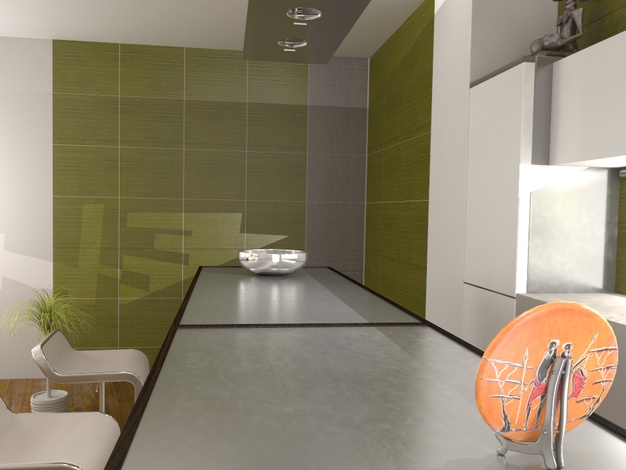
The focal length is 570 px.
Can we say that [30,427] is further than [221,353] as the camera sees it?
Yes

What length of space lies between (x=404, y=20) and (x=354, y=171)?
55.3 inches

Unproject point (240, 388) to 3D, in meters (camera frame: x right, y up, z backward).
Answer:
(-0.12, -0.25, -0.92)

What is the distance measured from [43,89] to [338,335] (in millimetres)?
4182

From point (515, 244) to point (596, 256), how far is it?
1.23 feet

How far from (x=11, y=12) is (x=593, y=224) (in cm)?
393

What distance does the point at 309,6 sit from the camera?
158cm

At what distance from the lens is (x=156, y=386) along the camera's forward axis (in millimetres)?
922

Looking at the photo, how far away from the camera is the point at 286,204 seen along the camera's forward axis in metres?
4.91

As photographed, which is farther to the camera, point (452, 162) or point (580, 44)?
point (452, 162)

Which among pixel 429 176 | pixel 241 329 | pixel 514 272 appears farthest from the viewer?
pixel 429 176

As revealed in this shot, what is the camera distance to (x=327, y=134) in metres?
4.94

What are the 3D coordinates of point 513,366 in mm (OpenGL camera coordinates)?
(224, -147, -636)

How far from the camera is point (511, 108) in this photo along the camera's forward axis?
2493mm

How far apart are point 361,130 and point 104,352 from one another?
3086 millimetres

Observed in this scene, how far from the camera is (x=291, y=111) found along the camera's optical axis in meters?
4.88

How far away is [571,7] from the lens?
2.63m

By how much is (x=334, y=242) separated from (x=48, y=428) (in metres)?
3.45

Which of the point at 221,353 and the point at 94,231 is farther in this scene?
the point at 94,231

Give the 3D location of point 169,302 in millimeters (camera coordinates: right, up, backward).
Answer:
(-1215, -570, -4800)

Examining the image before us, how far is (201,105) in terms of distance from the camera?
15.6ft

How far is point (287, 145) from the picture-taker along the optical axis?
16.1 feet

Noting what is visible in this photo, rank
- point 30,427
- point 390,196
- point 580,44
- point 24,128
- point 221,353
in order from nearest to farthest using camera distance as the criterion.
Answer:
point 221,353
point 30,427
point 580,44
point 390,196
point 24,128
